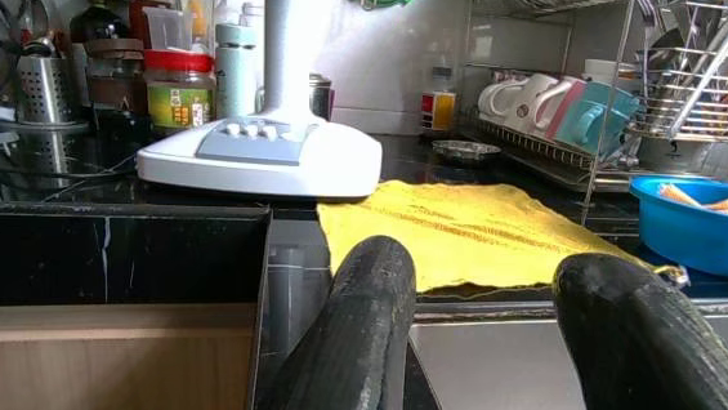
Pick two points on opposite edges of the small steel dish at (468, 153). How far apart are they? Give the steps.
True span ≈ 9.2 cm
Edge pixels: (437, 153), (499, 153)
Span in the image = 499 - 437 = 62 px
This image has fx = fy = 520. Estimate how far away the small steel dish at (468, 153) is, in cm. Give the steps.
Distance from the camera = focal length × true span / span in the image = 520 × 9.2 / 62 = 77.2 cm
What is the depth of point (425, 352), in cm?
33.5
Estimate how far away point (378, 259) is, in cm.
8.9
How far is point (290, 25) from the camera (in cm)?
58.3
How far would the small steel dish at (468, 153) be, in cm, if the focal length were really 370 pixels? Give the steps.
Distance from the camera = focal length × true span / span in the image = 370 × 9.2 / 62 = 54.9 cm
